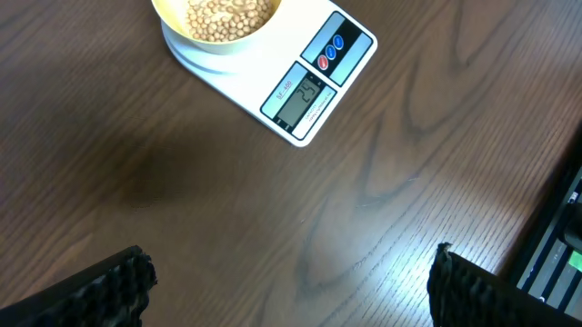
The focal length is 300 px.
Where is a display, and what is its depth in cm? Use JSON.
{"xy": [307, 90], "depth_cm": 31.2}
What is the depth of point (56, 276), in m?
0.30
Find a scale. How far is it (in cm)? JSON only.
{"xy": [287, 77], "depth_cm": 31.0}
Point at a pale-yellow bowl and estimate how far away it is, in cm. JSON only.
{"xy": [235, 45], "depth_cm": 25.9}
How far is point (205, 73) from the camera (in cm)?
30.8
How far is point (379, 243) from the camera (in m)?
0.31
